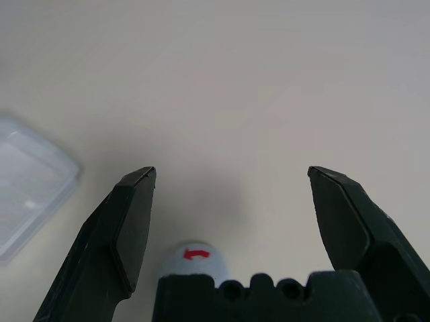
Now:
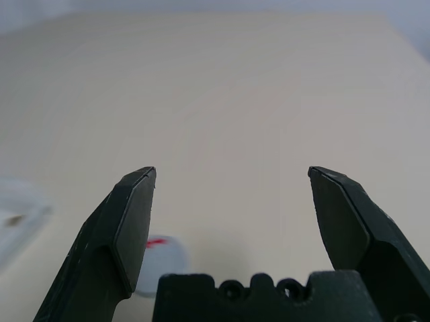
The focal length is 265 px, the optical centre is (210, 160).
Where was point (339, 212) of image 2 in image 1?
on the gripper
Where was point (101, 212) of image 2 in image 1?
on the gripper
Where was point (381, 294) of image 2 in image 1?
on the gripper
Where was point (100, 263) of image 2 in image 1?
on the gripper
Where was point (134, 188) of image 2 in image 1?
on the gripper
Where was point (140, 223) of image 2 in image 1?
on the gripper
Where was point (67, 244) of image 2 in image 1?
hidden
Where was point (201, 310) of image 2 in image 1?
on the gripper
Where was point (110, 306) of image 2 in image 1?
on the gripper
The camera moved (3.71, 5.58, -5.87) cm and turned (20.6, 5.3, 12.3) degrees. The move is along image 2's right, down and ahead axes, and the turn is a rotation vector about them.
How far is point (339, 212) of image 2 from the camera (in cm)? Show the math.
Same point in image 1: it moves with the camera, so can't triangulate
Depth by eye ≈ 9.5 cm
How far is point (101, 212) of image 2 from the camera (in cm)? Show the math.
Same point in image 1: it moves with the camera, so can't triangulate
Depth by eye ≈ 8.5 cm
